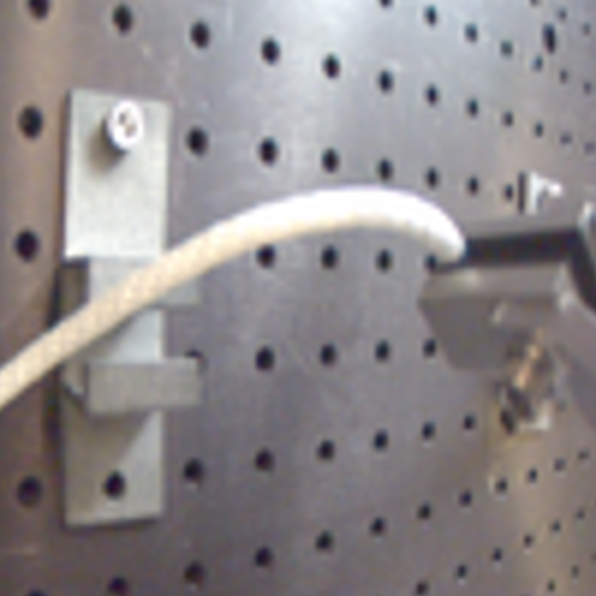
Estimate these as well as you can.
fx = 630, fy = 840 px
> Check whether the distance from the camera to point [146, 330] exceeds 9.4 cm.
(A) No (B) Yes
(B) Yes
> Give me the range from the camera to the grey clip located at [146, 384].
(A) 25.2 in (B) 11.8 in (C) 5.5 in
(C) 5.5 in
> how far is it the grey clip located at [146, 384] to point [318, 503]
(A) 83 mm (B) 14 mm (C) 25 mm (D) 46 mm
(A) 83 mm
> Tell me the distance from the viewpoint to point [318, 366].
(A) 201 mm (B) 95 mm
(A) 201 mm
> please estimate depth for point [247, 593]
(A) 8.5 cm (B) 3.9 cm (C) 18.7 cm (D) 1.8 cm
(C) 18.7 cm
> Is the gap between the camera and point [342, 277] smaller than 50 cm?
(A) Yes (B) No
(A) Yes
